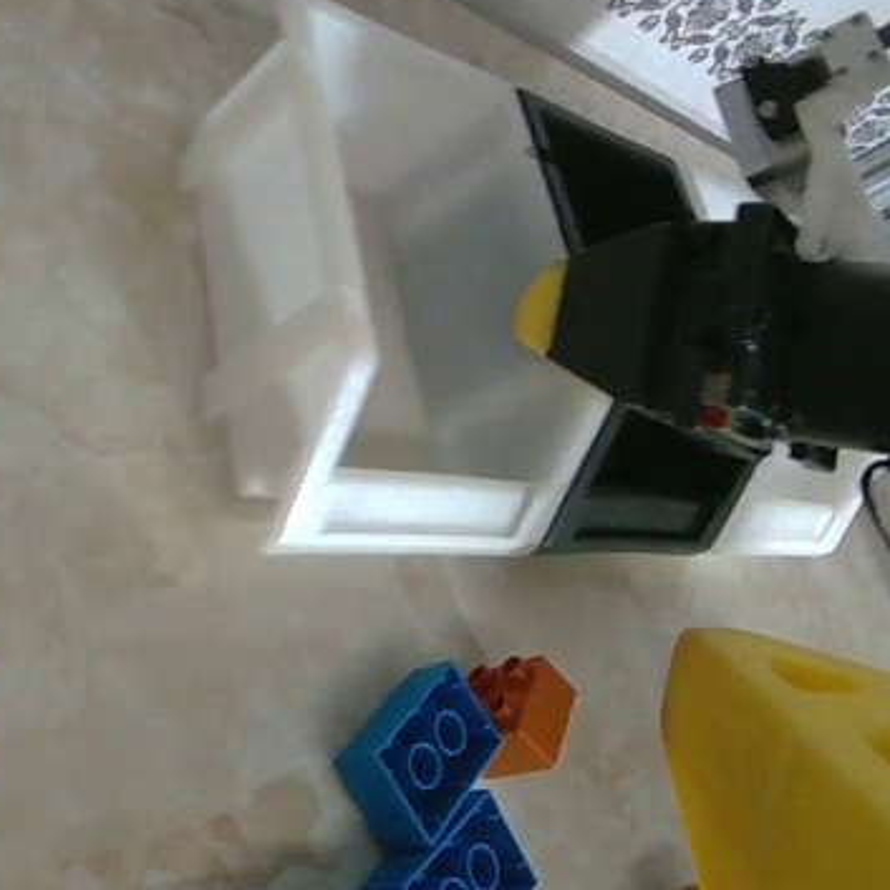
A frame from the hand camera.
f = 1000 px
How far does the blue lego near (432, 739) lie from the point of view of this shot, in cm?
It's 31 centimeters away.
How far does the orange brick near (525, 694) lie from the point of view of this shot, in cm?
It's 33 centimeters away.
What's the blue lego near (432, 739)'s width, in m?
0.04 meters wide.
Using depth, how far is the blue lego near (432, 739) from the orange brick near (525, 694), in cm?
I'd say 4 centimeters.
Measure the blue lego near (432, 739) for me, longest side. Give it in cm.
About 5 centimeters.
